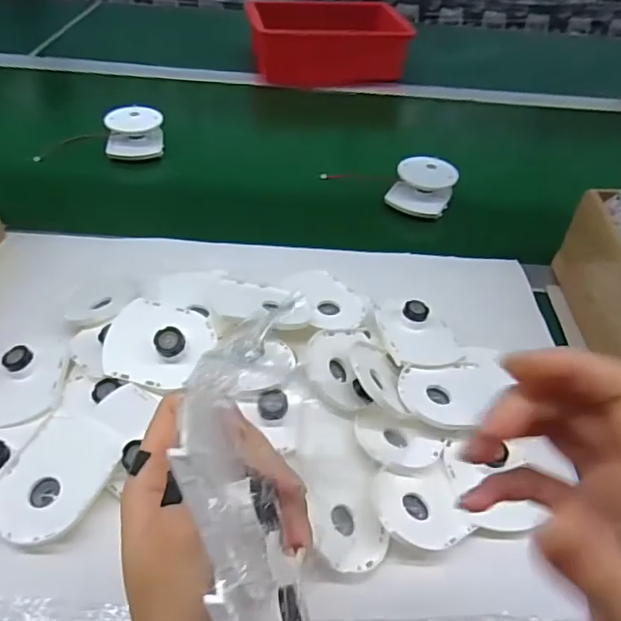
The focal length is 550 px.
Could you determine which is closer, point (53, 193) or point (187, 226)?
point (53, 193)

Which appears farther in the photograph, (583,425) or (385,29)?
(385,29)

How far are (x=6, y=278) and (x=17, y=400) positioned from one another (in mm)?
154

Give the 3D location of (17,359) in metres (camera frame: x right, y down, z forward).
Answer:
(-0.204, 0.035, 0.383)

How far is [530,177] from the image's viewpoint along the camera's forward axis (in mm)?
902

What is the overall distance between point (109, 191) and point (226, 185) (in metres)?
0.156

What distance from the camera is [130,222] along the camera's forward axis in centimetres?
71.7

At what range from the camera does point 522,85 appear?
923 mm

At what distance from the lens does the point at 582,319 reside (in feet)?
1.530

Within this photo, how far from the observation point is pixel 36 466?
1.094ft

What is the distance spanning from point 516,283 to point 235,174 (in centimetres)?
42.5

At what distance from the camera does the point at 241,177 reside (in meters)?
0.767

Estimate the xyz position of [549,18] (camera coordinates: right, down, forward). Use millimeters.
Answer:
(948, -1156, 2171)

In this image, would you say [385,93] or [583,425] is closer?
[583,425]

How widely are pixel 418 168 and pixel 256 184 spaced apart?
26.2cm

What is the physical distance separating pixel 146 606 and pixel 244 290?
0.858 feet

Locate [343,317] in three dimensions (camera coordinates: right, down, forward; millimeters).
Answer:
(26, 6, 420)

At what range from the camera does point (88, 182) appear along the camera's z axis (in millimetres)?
672

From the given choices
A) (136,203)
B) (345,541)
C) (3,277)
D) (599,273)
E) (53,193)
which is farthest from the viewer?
(136,203)

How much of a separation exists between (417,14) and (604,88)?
1.519 meters

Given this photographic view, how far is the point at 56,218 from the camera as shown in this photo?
2.153 feet

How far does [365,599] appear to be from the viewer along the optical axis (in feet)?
1.001

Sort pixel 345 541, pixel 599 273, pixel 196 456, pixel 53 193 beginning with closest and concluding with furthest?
pixel 196 456
pixel 345 541
pixel 599 273
pixel 53 193
